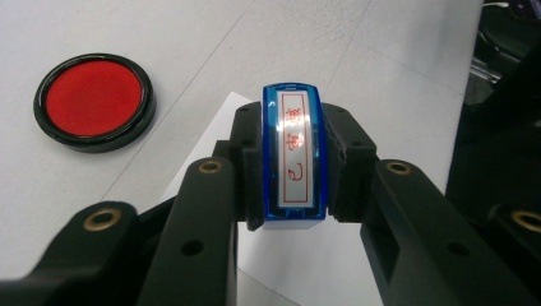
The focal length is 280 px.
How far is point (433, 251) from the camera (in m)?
0.050
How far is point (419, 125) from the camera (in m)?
0.212
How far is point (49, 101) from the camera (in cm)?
16.6
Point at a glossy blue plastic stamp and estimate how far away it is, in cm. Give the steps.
Position in the image: (294, 124)
Opposite edges: (293, 83), (295, 218)
Size in the image = √((295 - 293)² + (218 - 83)²) = 135 px
True size ≈ 4.9 cm
Depth = focal length × true size / size in the image = 280 × 4.9 / 135 = 10.2 cm
